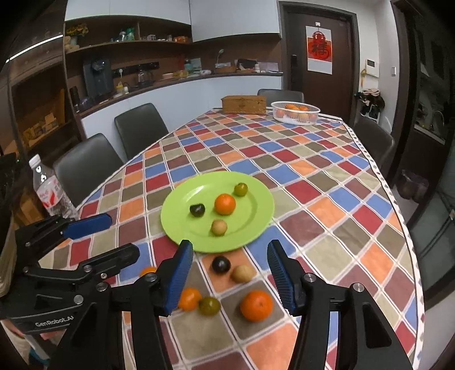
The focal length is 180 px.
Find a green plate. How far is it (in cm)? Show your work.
Pixel: (250, 217)
Edge pixels: (162, 225), (273, 199)
Apparent size = √((273 - 162)² + (225 - 199)²) = 114 px
Real size ≈ 21.4 cm
Depth = focal length × real size / apparent size = 180 × 21.4 / 114 = 33.8 cm
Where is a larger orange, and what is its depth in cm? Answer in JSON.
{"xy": [256, 306], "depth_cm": 17.5}
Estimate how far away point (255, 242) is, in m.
0.284
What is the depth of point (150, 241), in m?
0.298
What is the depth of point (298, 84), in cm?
183.7
